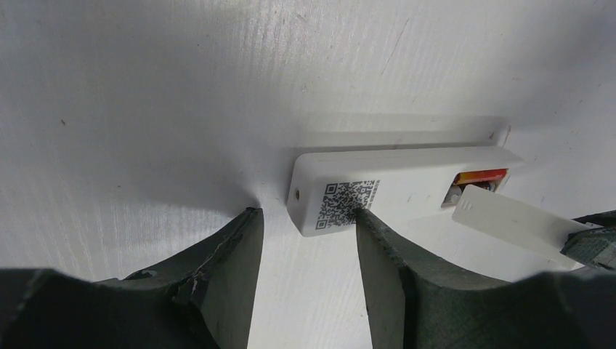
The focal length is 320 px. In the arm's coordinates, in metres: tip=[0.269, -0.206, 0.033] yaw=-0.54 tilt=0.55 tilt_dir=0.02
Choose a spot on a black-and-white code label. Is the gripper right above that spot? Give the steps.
Black-and-white code label: pixel (349, 195)
Where the gripper would land: (309, 216)
Offset right in the image ≈ 0.015 m
Offset up in the image ≈ 0.014 m
Image right, in the arm's axes = (cos(yaw), sin(yaw)) = (cos(-0.54), sin(-0.54)) = (0.858, -0.514)
Image up, in the arm's axes = (-sin(yaw), cos(yaw)) = (0.514, 0.858)
Move = offset right × image right + offset up × image up = 0.015 × (0.858, -0.514) + 0.014 × (0.514, 0.858) = (0.020, 0.004) m
Target = tip + move = (0.269, -0.206) + (0.020, 0.004) = (0.289, -0.202) m
Length of the move = √(0.020² + 0.004²) = 0.02040 m
Lined up (within 0.02 m)? 0.02040 ≥ 0.02, so no
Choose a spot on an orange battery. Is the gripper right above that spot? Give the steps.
Orange battery: pixel (490, 174)
Where the gripper would land: (309, 216)
Offset right in the image ≈ 0.111 m
Offset up in the image ≈ -0.002 m
Image right, in the arm's axes = (cos(yaw), sin(yaw)) = (cos(-0.54), sin(-0.54)) = (0.858, -0.514)
Image up, in the arm's axes = (-sin(yaw), cos(yaw)) = (0.514, 0.858)
Move = offset right × image right + offset up × image up = 0.111 × (0.858, -0.514) + (-0.002) × (0.514, 0.858) = (0.094, -0.059) m
Target = tip + move = (0.269, -0.206) + (0.094, -0.059) = (0.363, -0.265) m
Length of the move = √(0.094² + (-0.059)²) = 0.111 m
Lined up (within 0.02 m)? 0.111 ≥ 0.02, so no
